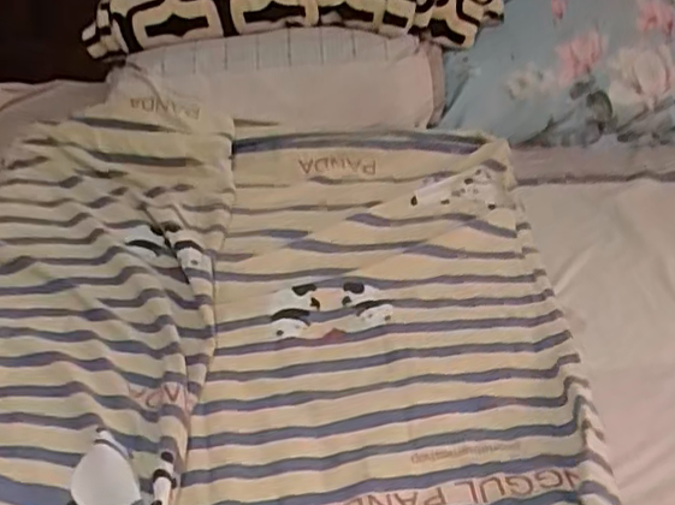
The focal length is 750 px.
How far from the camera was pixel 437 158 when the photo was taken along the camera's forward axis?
1318 millimetres

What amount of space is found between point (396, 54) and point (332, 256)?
0.433 meters

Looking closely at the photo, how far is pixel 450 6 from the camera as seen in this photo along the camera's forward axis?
51.59 inches

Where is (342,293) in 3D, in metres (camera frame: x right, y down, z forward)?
(0.007, 0.056, 1.020)

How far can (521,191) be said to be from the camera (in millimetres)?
1258

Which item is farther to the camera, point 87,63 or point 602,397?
point 87,63

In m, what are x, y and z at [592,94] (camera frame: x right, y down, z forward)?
(0.450, -0.279, 1.311)

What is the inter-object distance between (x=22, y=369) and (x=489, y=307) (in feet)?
1.953

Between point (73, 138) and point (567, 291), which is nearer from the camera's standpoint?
point (567, 291)

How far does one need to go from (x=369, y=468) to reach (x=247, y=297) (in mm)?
312

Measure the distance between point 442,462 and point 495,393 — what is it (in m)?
0.123

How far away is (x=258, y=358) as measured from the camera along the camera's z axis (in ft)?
3.102

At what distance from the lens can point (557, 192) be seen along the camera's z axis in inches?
50.26

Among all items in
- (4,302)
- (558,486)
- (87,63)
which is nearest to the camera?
(558,486)

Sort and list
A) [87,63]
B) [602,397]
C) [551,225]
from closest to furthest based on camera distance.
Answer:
[602,397], [551,225], [87,63]

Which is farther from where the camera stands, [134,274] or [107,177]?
[107,177]

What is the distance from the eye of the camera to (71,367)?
2.974 feet

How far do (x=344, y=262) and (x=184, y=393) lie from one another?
0.317 m

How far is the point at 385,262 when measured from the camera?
3.522 feet

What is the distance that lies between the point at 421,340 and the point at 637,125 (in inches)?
27.57

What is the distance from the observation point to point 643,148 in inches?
55.07

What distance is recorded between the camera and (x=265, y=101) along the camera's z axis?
1285mm

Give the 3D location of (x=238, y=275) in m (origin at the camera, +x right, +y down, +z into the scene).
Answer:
(-0.138, 0.033, 1.061)
